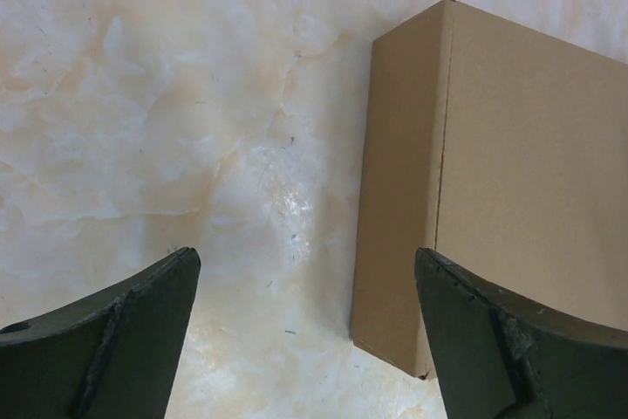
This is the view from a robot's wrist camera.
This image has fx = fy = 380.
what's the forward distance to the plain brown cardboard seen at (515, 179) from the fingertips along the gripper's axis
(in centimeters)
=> 5.5 cm.
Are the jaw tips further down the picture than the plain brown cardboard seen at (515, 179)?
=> Yes.
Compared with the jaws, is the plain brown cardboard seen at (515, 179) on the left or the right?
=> Right.
